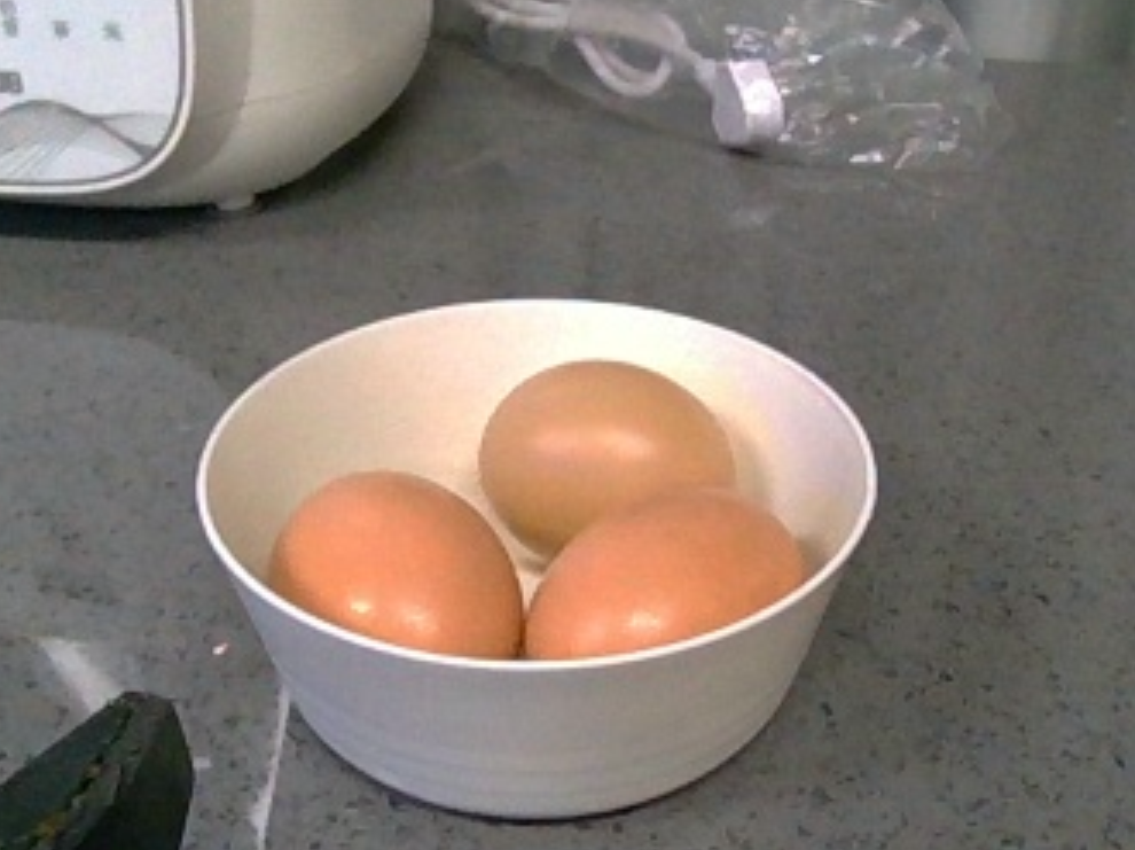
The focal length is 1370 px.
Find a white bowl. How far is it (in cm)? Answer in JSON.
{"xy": [486, 738], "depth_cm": 20.8}
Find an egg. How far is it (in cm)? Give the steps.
Position in the image: (380, 552)
Endpoints: (286, 521), (521, 599)
Size in pixels = √((521 - 286)² + (599 - 521)²) = 248 px
Physical size ≈ 4.3 cm
Depth = focal length · physical size / size in pixels = 1370 · 4.3 / 248 = 23.8 cm
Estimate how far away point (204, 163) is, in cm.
42.0
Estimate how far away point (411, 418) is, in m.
0.288
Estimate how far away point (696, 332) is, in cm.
28.6
